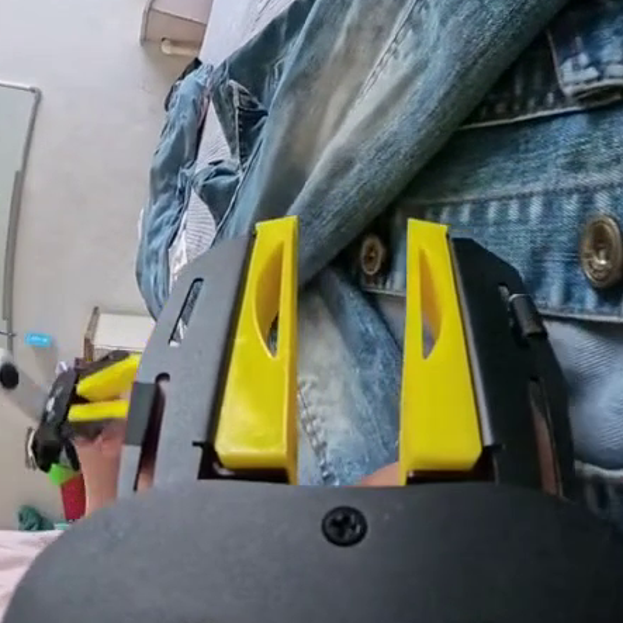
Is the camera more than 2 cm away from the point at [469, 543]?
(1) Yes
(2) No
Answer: 1
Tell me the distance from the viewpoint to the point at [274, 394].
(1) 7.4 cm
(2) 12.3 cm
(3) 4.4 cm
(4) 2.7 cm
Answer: 1
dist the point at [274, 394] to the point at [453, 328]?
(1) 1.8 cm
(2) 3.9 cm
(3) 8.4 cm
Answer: 2
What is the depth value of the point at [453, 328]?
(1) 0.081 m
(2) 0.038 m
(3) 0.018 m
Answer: 1
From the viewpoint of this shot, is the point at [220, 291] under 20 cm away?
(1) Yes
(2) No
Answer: 1
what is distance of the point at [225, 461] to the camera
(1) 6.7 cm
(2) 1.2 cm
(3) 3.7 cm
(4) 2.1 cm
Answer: 1
